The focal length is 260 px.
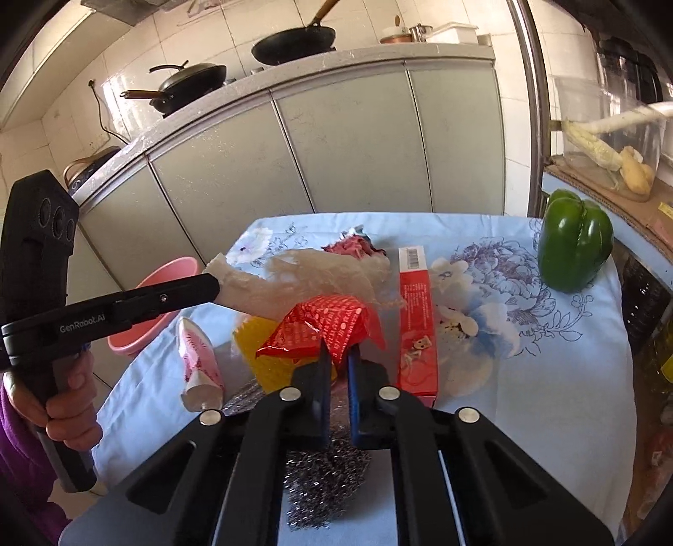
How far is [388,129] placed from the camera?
2.156ft

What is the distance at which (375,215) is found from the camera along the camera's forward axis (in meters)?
0.329

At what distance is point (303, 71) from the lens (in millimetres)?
502

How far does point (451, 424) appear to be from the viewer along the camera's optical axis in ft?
0.209

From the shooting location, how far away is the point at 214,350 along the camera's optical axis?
0.812 ft

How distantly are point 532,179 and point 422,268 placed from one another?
343 mm

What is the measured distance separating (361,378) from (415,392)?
5.9cm

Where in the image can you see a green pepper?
[574, 246]

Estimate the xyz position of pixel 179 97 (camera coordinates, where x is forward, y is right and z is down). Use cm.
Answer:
(59.6, -54.0, -61.6)

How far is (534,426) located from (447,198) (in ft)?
2.823

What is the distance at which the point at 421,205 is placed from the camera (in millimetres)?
833

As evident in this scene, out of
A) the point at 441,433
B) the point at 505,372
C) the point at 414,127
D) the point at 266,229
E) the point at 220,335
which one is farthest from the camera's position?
the point at 414,127

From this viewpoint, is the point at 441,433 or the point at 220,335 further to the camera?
the point at 220,335

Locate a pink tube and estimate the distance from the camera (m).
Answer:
[197, 363], 0.183 m

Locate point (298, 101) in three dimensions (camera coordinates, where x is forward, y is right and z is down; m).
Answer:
(0.561, -0.105, -0.463)

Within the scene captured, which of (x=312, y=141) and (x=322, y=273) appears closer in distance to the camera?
(x=322, y=273)

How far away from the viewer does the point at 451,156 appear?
74.2 centimetres

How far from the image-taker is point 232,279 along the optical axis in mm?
159

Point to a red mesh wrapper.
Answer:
(324, 330)

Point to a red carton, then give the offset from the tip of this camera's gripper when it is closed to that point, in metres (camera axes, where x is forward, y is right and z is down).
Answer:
[416, 315], offset (0.039, 0.052, -0.011)

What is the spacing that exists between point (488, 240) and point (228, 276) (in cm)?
25.4
